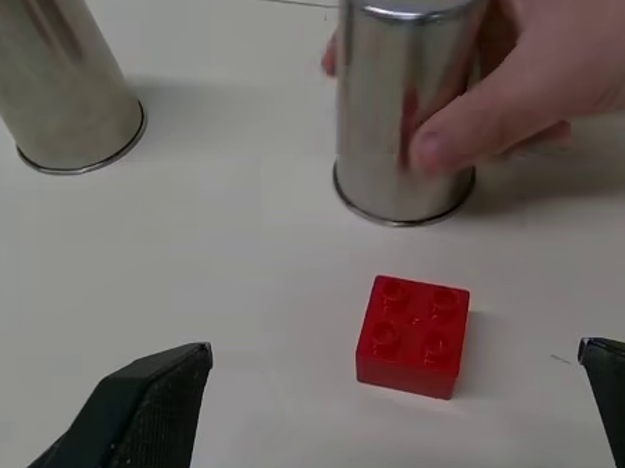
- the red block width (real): 33 mm
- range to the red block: 174 mm
